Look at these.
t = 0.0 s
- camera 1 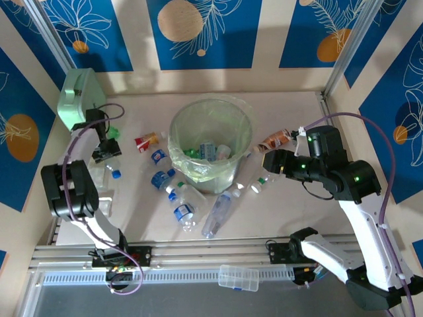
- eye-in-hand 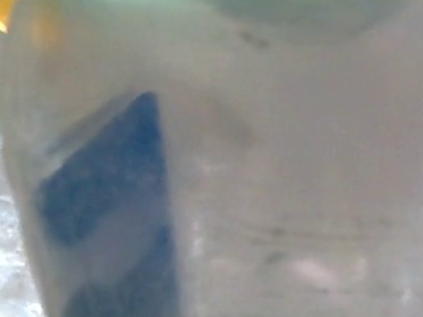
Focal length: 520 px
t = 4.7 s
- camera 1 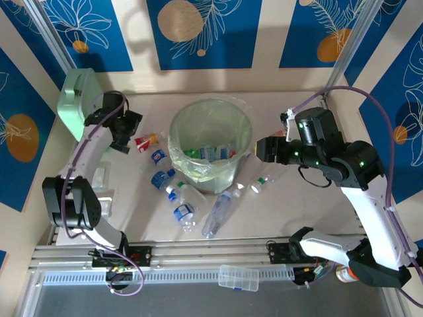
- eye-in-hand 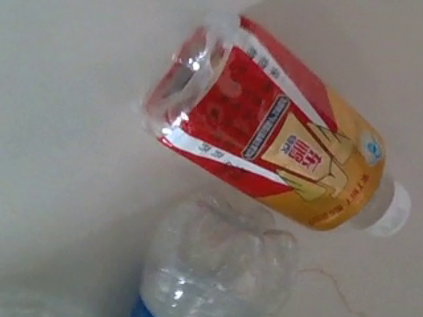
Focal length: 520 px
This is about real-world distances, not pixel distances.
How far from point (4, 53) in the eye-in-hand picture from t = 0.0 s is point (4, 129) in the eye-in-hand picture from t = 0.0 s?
Point (4, 129) in the eye-in-hand picture from t = 0.0 s and point (4, 53) in the eye-in-hand picture from t = 0.0 s are 2.4 cm apart.
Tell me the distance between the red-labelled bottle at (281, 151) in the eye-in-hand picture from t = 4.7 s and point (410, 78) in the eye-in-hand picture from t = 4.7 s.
The distance of the red-labelled bottle at (281, 151) in the eye-in-hand picture from t = 4.7 s from point (410, 78) in the eye-in-hand picture from t = 4.7 s is about 12.4 cm.
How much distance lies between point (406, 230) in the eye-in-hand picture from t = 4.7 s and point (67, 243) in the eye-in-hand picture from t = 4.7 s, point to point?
A straight line from point (406, 230) in the eye-in-hand picture from t = 4.7 s to point (67, 243) in the eye-in-hand picture from t = 4.7 s would be 19.2 cm long.
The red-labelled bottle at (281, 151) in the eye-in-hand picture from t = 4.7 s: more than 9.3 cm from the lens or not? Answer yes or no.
Yes.
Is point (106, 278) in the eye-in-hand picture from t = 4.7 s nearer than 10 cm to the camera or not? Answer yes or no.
No.
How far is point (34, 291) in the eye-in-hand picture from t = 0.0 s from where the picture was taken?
The distance from the camera to point (34, 291) in the eye-in-hand picture from t = 0.0 s is 18.4 cm.
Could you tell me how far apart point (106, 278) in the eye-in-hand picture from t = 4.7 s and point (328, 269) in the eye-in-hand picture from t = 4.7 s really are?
From point (106, 278) in the eye-in-hand picture from t = 4.7 s to point (328, 269) in the eye-in-hand picture from t = 4.7 s it is 12.1 cm.
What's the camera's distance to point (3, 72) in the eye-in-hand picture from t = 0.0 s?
The distance from the camera to point (3, 72) in the eye-in-hand picture from t = 0.0 s is 17.1 cm.
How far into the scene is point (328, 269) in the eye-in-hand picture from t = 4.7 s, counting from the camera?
Point (328, 269) in the eye-in-hand picture from t = 4.7 s appears at a camera distance of 29.0 cm.
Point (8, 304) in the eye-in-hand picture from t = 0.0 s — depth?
The estimated depth of point (8, 304) in the eye-in-hand picture from t = 0.0 s from the camera is 18.8 cm.
